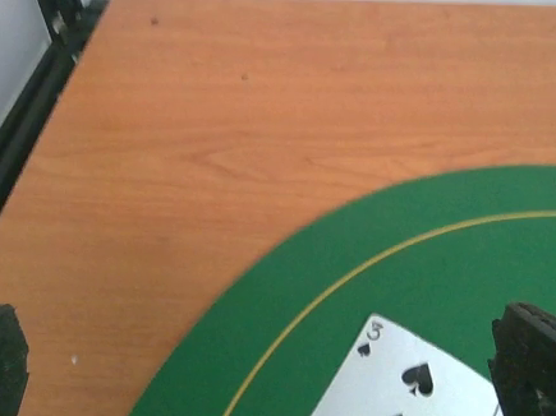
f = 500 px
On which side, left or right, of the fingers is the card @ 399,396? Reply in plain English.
To line up with the card @ 399,396, the gripper must shift right.
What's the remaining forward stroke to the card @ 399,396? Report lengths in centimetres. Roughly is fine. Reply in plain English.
Counting only the direction the gripper points, the card @ 399,396 is ahead of the jaw tips by 7 centimetres.
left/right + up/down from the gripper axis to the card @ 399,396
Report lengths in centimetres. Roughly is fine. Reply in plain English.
The in-plane displacement from the gripper axis to the card @ 399,396 amounts to 6 centimetres right and 11 centimetres down.
